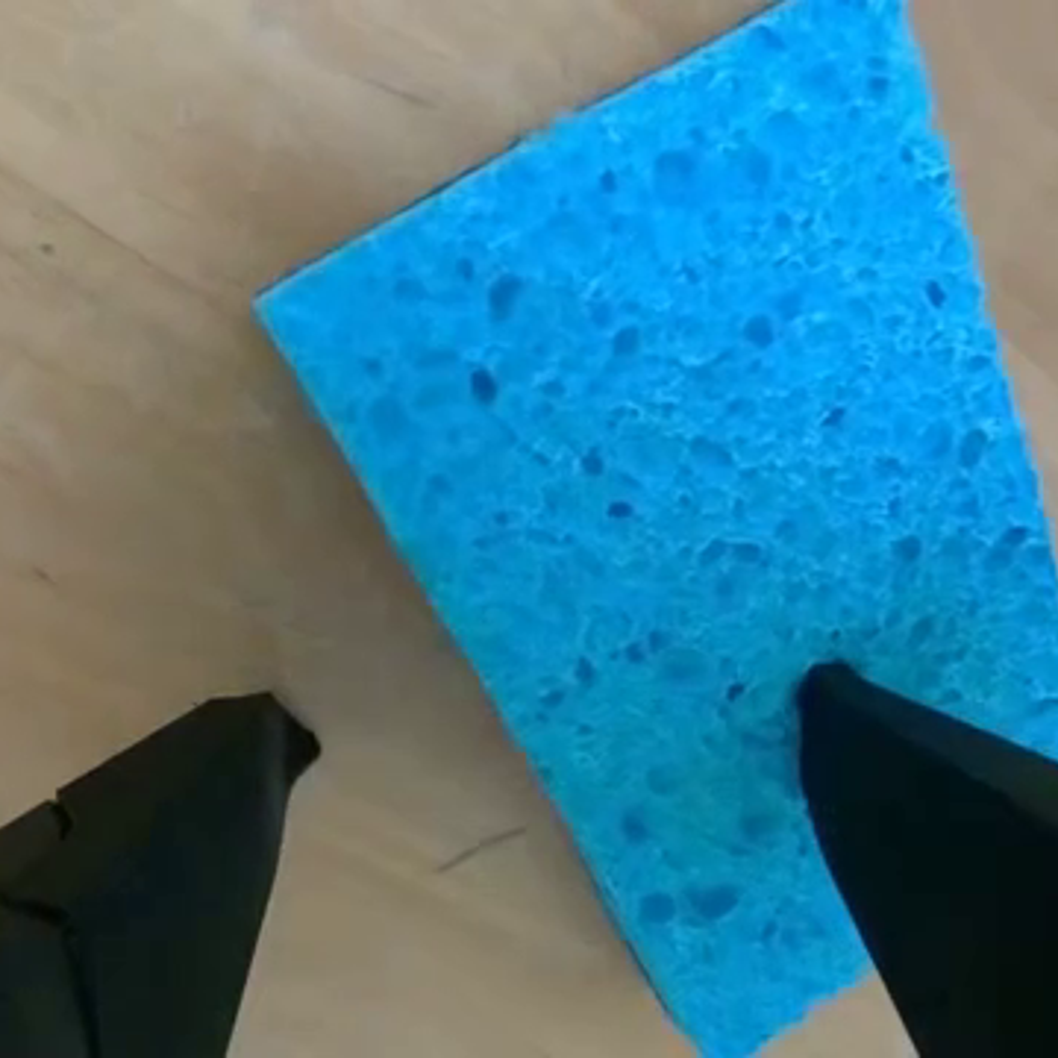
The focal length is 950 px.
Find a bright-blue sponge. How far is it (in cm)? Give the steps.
Pixel: (645, 357)
Edges: (487, 683), (1003, 379)
Span in the image = √((1003 - 487)² + (683 - 379)²) = 599 px
True span ≈ 6.0 cm
Depth = focal length · true span / span in the image = 950 · 6.0 / 599 = 9.5 cm
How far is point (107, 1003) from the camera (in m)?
0.065
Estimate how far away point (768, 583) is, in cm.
9.7
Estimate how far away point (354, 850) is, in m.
0.112
